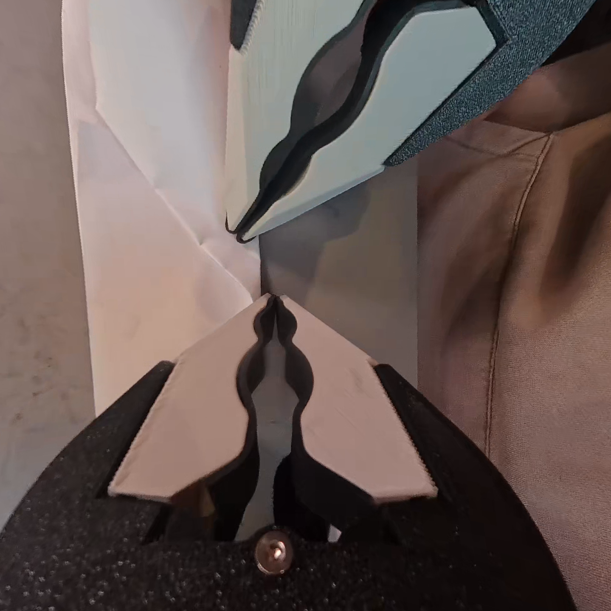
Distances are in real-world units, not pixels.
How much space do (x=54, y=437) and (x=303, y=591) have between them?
0.123 meters

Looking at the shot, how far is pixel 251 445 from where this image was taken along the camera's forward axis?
0.071 meters

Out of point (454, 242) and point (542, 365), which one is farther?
point (454, 242)

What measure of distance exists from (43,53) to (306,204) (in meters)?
0.120

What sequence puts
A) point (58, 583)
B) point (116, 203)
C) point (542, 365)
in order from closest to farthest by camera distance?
point (58, 583)
point (116, 203)
point (542, 365)

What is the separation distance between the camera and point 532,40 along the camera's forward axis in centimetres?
10.4

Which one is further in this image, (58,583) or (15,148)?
(15,148)

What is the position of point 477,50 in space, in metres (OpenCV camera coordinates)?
(0.046, -0.069, 0.105)

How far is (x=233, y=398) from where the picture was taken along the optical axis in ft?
0.271

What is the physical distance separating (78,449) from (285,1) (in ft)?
0.390

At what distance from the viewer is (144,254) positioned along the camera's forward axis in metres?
0.141

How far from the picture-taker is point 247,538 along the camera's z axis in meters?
0.142

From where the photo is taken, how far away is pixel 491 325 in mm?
209

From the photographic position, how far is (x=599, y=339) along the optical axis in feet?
0.554

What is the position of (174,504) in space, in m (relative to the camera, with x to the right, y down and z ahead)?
(-0.024, 0.036, 0.058)

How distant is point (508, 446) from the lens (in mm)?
186

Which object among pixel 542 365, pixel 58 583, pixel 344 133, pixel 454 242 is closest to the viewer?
pixel 58 583

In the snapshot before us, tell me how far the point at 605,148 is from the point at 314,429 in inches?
10.07

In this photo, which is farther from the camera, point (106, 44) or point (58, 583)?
point (106, 44)

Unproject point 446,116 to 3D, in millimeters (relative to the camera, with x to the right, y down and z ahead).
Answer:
(43, -58, 116)

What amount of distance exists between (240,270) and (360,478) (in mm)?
110

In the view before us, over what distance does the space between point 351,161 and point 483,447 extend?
177 millimetres

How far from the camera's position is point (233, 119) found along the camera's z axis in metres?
0.117
